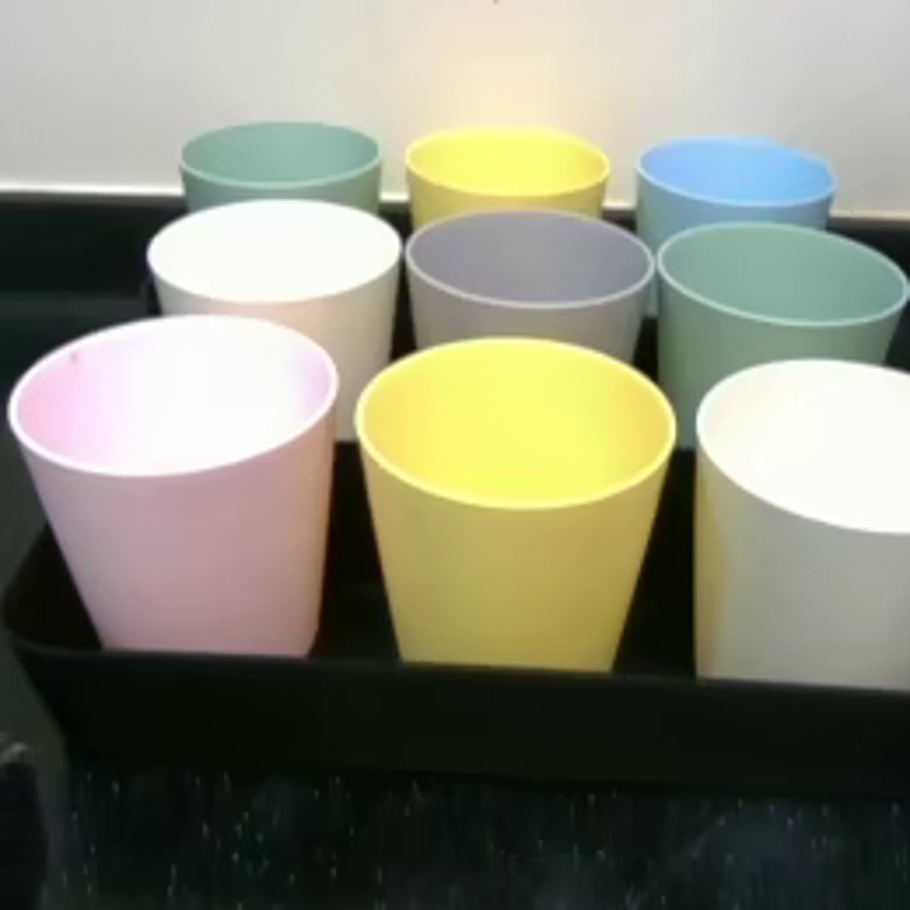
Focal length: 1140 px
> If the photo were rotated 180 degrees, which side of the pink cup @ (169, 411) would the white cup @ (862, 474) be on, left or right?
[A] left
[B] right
[A] left
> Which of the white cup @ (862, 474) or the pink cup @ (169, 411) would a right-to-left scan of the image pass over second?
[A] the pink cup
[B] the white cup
[A] the pink cup
